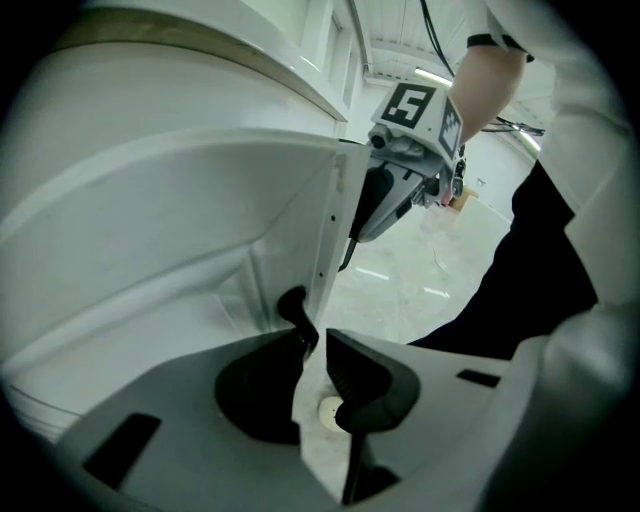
Given 100 centimetres, is point (364,122) nearer the camera than that?
a) No
b) Yes
=> a
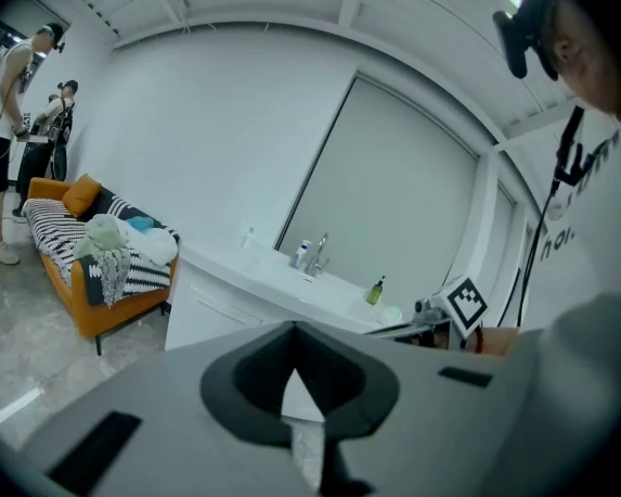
Given 60 centimetres, is point (330,240) nearer the camera than that?
a) Yes
b) No
=> b
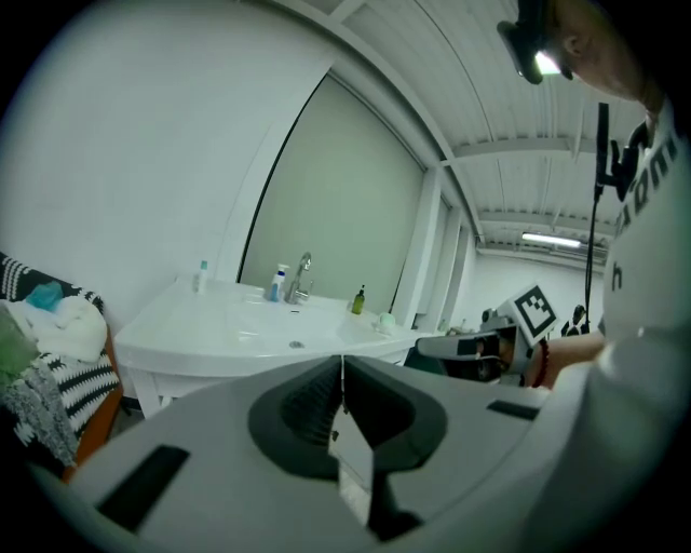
Given 20 centimetres, is point (241,160) nearer the camera than that?
a) No
b) Yes
=> a
